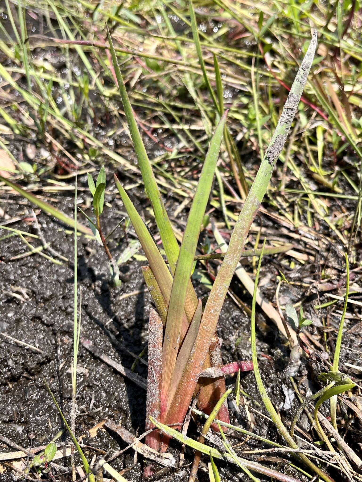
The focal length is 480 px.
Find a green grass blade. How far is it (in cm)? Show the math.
Pixel: (238, 241)
Edge pixels: (168, 423), (316, 35)
Span in pixels = √((316 − 168)² + (423 − 35)²) = 415 px
Physical span ≈ 15.5 cm
Distance from the camera = focal length × physical span / span in pixels = 480 × 15.5 / 415 = 17.9 cm
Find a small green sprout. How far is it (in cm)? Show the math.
Pixel: (96, 222)
Edge pixels: (88, 173), (115, 285)
Span in pixels = √((115 − 88)² + (285 − 173)²) = 115 px
Physical span ≈ 5.3 cm
Distance from the camera = focal length × physical span / span in pixels = 480 × 5.3 / 115 = 22.1 cm
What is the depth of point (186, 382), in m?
0.185
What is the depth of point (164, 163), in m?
0.319
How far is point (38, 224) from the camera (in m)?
0.280
